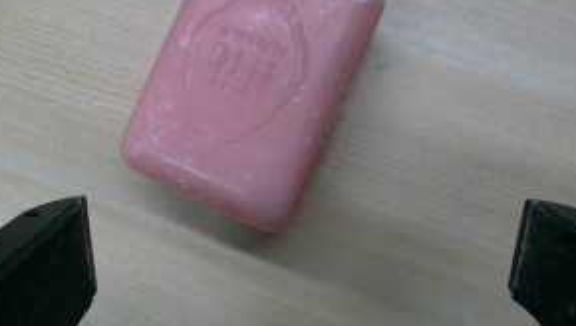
What is the true 3D distance from pixel (292, 283) to pixel (324, 16)?
Answer:
3.2 in
At what distance from the camera does pixel (398, 20) appear?
Answer:
5.7 in
Guess how far pixel (16, 30) is from the lens.
Answer:
6.1 in
camera to pixel (324, 16) longer than camera to pixel (553, 311)?
Answer:
yep
Let me know the depth of pixel (292, 283).
Answer:
5.4 in
What depth would a depth sensor at the camera report for pixel (281, 183)?
Answer:
4.5 in
